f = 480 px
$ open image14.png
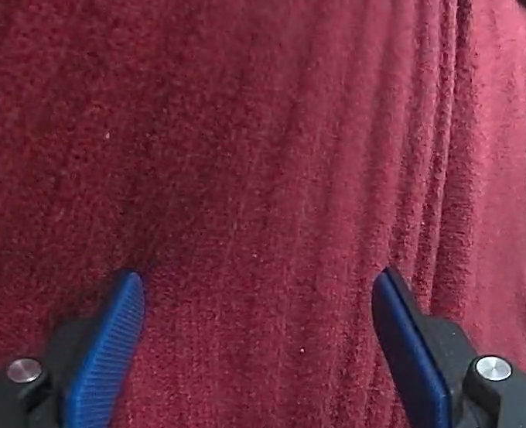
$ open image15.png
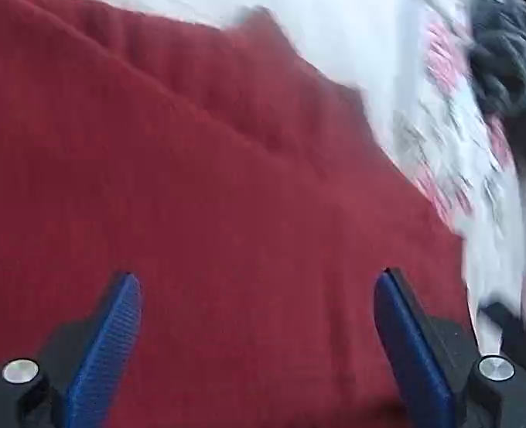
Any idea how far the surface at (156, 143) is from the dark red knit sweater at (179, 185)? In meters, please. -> That's roughly 0.021 m.
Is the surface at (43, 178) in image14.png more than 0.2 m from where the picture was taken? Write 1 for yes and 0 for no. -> 0
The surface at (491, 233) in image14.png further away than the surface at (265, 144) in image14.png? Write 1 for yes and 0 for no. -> 1
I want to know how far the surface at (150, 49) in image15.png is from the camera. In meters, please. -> About 0.212 m from the camera.
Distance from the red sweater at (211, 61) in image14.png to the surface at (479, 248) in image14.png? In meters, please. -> Best guess: 0.195 m.
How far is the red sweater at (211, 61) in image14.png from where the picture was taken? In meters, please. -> 0.106 m from the camera.
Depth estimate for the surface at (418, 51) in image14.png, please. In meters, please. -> Looks like 0.182 m.
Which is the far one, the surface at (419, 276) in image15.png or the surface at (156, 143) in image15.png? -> The surface at (419, 276) in image15.png is further away.
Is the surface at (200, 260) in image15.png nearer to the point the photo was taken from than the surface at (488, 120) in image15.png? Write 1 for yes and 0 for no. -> 1
